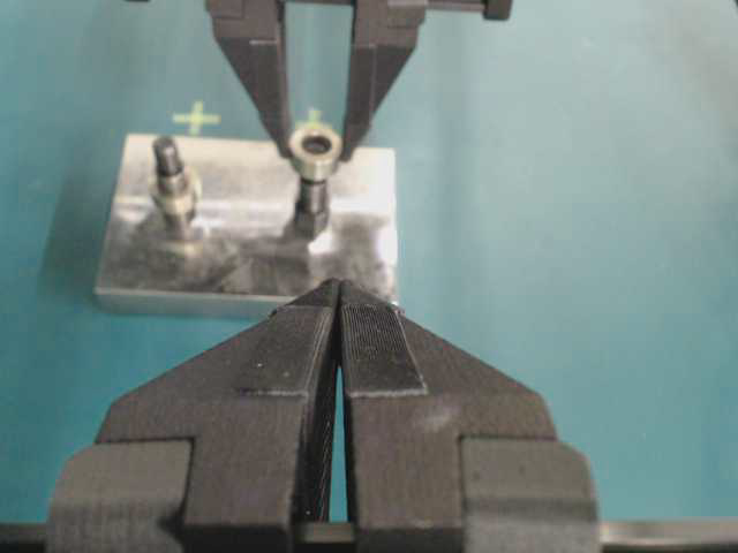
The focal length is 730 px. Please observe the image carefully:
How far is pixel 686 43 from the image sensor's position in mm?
517

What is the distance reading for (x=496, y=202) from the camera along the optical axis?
432mm

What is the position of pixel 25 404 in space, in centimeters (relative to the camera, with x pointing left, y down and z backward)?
(15.8, 6.4, -34.9)

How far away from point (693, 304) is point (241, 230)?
0.825 feet

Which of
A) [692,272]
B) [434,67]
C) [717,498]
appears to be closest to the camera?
[717,498]

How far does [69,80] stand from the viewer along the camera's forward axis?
455 mm

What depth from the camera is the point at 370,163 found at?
41.1 cm

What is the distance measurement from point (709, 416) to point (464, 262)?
14.9cm

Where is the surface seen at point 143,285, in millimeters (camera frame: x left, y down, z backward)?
(105, 7, -361)

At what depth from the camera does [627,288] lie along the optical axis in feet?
1.340

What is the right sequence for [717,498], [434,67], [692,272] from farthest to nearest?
[434,67] > [692,272] > [717,498]

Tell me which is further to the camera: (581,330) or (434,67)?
(434,67)

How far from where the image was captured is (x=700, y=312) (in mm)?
404

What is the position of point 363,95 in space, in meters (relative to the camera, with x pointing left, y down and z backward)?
(-0.003, -0.070, -0.291)

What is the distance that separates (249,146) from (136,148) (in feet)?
0.203

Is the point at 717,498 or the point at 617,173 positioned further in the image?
the point at 617,173

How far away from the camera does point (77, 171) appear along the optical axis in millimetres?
421

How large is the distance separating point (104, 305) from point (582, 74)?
34.0cm

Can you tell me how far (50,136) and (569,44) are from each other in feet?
1.132

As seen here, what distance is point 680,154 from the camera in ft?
1.516

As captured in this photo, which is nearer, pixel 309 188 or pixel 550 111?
pixel 309 188

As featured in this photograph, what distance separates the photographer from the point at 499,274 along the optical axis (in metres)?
0.407
